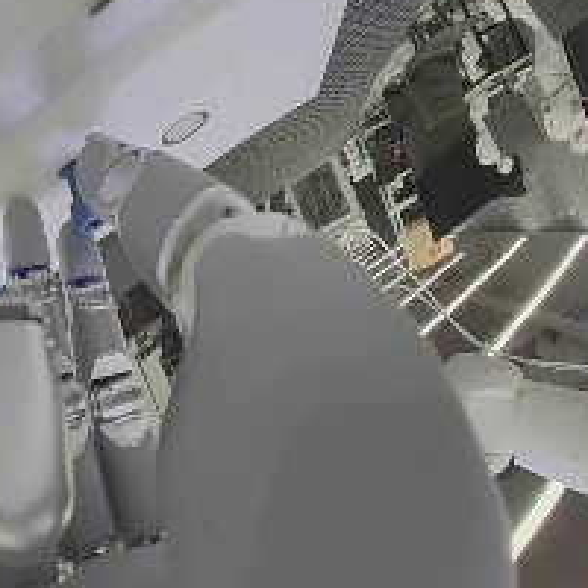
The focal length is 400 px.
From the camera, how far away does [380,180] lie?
321.9 centimetres

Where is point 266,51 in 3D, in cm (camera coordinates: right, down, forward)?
(-0.8, -7.7, 14.6)

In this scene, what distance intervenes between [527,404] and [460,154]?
114.58 inches

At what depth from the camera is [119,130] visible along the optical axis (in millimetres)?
123

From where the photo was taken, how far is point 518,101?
223.3cm

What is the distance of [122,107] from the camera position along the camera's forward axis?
0.111 meters

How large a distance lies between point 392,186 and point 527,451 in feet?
9.768

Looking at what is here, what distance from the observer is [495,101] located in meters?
2.407

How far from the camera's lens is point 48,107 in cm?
8.5

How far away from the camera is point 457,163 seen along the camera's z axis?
297.2 centimetres

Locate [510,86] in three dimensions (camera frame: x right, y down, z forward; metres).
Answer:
(1.405, -1.014, 2.239)

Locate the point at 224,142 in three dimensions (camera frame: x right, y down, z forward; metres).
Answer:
(-0.038, -0.070, 0.217)

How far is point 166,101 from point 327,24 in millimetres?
80

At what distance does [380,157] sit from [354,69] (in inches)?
121.07

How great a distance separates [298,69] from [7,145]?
0.142 m

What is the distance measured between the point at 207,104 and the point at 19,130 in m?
0.083

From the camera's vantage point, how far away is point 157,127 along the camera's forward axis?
141 mm

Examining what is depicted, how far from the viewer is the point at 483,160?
3.071 meters
